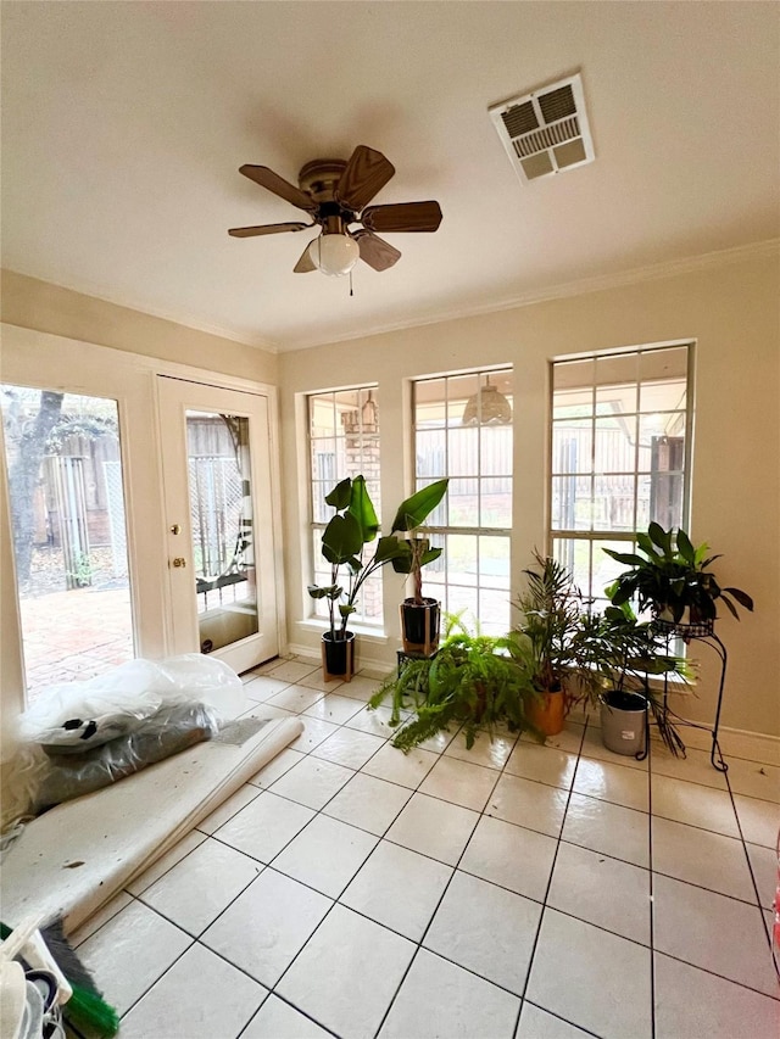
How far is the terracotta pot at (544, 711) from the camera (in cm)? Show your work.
Opposite edges: (546, 691), (546, 738)
Real size ≈ 26.8 cm
Size in pixels = 738 - 691 = 47 px
Focal length ≈ 430 px
Distance from the camera = focal length · real size / size in pixels = 430 · 26.8 / 47 = 245.2 cm
